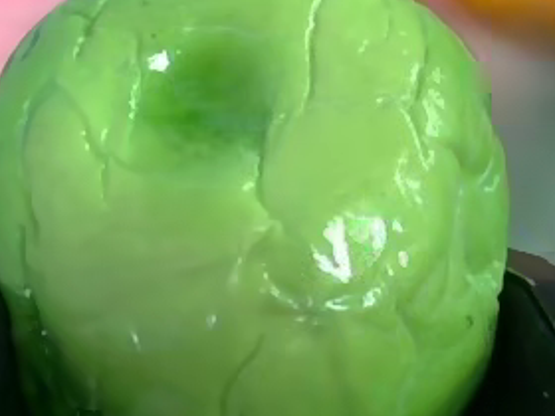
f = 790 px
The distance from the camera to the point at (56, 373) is 7.3 cm.
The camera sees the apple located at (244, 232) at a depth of 6.6 cm.
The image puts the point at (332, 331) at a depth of 6.8 cm.
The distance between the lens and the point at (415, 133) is 7.2 cm.
